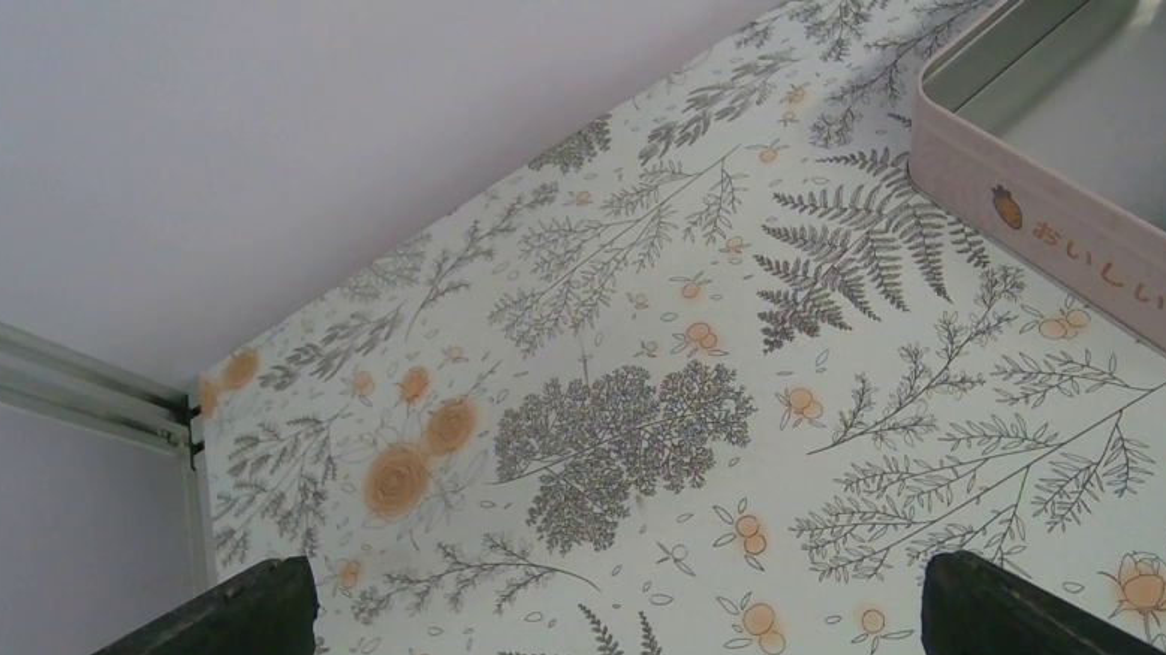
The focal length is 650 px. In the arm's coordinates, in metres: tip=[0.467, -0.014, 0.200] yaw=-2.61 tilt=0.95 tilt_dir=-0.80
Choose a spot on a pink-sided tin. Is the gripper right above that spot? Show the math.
Pink-sided tin: at (1073, 112)
Spot straight below the gripper: (773, 648)
Gap right in the image ≈ 0.171 m
Gap up in the image ≈ 0.232 m
Image right, in the arm's axes = (cos(yaw), sin(yaw)) = (cos(-2.61), sin(-2.61)) = (-0.862, -0.507)
Image up, in the arm's axes = (-sin(yaw), cos(yaw)) = (0.507, -0.862)
Move = gap right × image right + gap up × image up = 0.171 × (-0.862, -0.507) + 0.232 × (0.507, -0.862) = (-0.030, -0.287) m
Goal = tip + move = (0.467, -0.014) + (-0.030, -0.287) = (0.437, -0.301) m
Distance to move = √((-0.030)² + (-0.287)²) = 0.289 m
Lined up (within 0.02 m)? 0.289 ≥ 0.02, so no
